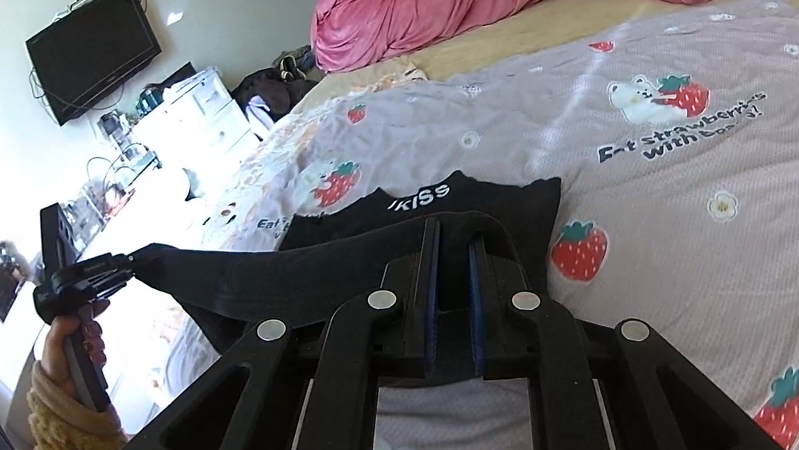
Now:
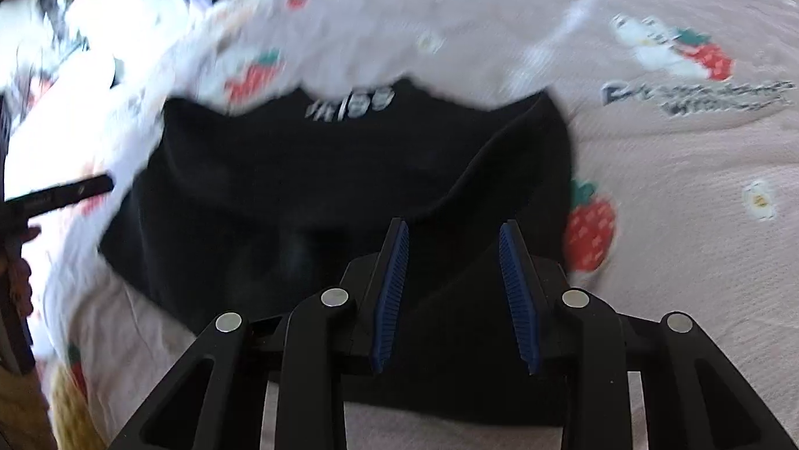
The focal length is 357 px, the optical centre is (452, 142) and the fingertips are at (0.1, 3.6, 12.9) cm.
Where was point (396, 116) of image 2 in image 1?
[454, 199]
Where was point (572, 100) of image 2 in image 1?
[576, 164]
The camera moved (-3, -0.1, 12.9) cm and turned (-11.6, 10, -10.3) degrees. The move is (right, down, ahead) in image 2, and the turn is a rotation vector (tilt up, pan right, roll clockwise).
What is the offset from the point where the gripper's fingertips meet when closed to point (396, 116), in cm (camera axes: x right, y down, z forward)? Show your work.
Match in image 1: (454, 199)
Lens distortion: small
With the camera's turn undone = (454, 199) rotated by (11.6, -10, 10.3) degrees = (388, 121)
Shift in x = 388 - 396 = -8 px, too small to triangulate
Estimated depth ≈ 31.3 cm
Right of the camera = (x - centre x) * depth / focal length = (396 - 452) * 31.3 / 357 = -4.9 cm
Down from the camera = (y - centre y) * depth / focal length = (116 - 142) * 31.3 / 357 = -2.3 cm
Offset = (right, down, depth) - fingertips = (-4.9, -2.3, 31.3) - (0.1, 3.6, 12.9) = (-5.0, -5.9, 18.4) cm
Would closing now pinch that exact spot? no
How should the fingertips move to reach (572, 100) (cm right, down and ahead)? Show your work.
Match in image 1: (576, 164)
Lens distortion: small
With the camera's turn undone = (576, 164) rotated by (11.6, -10, 10.3) degrees = (511, 108)
Shift in x = 511 - 572 = -61 px
Pixels from centre = 511 - 452 = 59 px
Depth = (focal length * move right - pixels from centre * move ahead) / shift = (357 * (-3) - 59 * 12.9) / (-61) = (-1071 - 761.1) / (-61) = -1832.1 / (-61) = 30.0 cm
Right of the camera ≈ 10.6 cm
Down from the camera ≈ -3.7 cm
Offset = (right, down, depth) - fingertips = (10.6, -3.7, 30.0) - (0.1, 3.6, 12.9) = (10.5, -7.3, 17.1) cm
Would closing now pinch that exact spot? no
